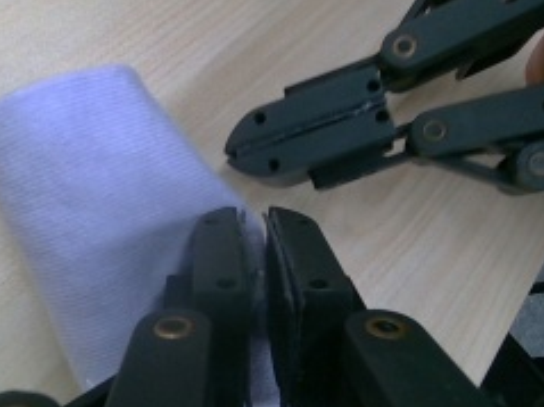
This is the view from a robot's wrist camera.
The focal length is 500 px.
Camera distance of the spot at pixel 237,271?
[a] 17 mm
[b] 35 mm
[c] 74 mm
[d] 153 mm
[c]
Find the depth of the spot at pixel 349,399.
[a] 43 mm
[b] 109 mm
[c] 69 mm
[c]
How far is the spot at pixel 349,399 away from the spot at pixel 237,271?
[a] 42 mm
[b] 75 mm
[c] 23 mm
[c]
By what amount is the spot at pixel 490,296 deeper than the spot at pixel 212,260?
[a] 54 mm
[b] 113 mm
[b]
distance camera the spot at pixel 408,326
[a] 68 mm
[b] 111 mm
[a]
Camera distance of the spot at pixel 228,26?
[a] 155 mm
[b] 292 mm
[a]
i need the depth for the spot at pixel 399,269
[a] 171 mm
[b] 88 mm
[a]
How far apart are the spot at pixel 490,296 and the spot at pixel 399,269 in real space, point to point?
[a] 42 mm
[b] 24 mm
[a]
